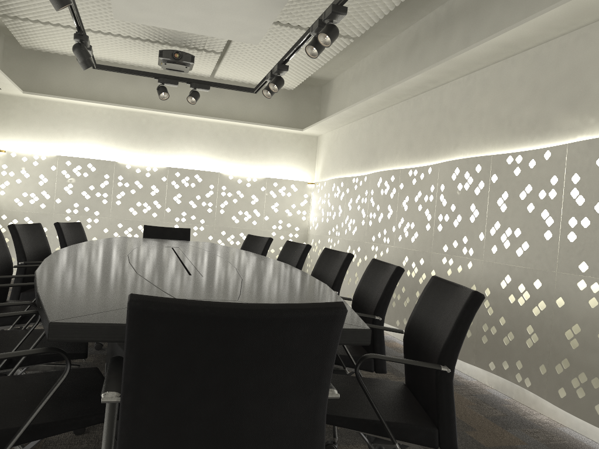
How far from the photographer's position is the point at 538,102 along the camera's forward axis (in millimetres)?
2935

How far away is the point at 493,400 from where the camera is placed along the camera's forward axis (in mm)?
2891

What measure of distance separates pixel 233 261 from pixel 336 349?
187 cm

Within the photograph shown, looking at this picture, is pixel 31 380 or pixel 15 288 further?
pixel 15 288

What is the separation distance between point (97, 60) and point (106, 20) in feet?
5.39

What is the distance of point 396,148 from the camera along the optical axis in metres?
4.57

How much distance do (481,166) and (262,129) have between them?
3.75 meters

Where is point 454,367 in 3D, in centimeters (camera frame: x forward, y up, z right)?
(143, -39, 43)

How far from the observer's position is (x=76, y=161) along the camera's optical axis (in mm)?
5797

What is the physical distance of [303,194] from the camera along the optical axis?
6.57 m

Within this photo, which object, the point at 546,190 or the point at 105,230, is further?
the point at 105,230

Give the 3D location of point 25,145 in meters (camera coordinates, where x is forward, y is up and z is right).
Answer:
(5.79, 0.88, -3.06)

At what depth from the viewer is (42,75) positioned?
5816 millimetres

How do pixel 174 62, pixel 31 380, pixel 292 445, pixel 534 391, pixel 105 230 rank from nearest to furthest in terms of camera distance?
1. pixel 292 445
2. pixel 31 380
3. pixel 534 391
4. pixel 174 62
5. pixel 105 230

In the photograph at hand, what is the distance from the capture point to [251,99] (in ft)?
21.3

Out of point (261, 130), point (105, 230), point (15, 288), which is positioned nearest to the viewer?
point (15, 288)

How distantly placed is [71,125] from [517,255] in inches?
199

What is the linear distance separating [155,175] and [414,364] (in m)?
5.18

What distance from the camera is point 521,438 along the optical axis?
2.37m

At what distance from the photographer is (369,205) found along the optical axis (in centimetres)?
487

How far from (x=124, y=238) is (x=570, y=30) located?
331 cm

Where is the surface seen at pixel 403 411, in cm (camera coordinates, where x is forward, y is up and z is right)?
(151, -54, 30)

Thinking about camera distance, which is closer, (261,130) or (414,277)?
(414,277)
